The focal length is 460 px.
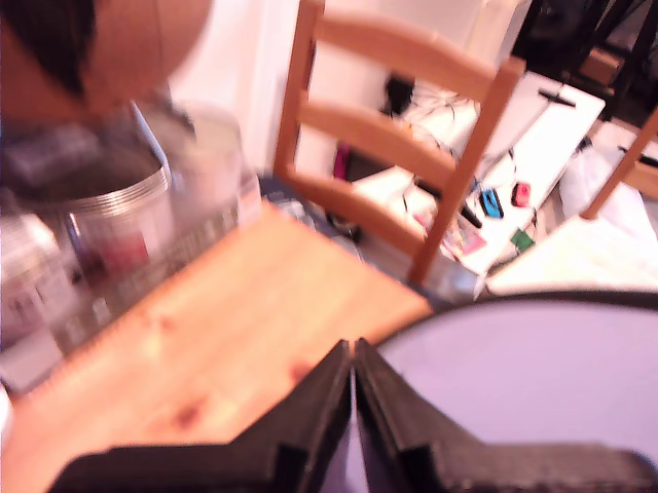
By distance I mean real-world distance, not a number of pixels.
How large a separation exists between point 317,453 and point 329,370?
30 mm

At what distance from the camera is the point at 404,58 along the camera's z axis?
0.662m

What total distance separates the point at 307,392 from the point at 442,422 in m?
0.028

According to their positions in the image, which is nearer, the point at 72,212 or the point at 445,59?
the point at 72,212

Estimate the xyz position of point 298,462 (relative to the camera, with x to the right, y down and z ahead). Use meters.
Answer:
(-0.005, 0.032, 0.068)

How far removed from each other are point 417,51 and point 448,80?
59mm

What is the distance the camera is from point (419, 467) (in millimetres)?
59

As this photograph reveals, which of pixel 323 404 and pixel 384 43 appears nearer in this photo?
pixel 323 404

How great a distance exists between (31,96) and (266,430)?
0.316m

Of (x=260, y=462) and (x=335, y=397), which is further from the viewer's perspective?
(x=335, y=397)

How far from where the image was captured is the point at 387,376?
10.5cm

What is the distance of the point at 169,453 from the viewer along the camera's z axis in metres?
0.058

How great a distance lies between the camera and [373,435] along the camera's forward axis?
0.314 feet

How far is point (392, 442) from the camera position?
7.9 cm

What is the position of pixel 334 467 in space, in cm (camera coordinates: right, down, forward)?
(0.0, 4.6, 9.7)

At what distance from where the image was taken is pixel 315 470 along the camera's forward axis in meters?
0.078

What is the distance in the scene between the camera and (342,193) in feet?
2.638
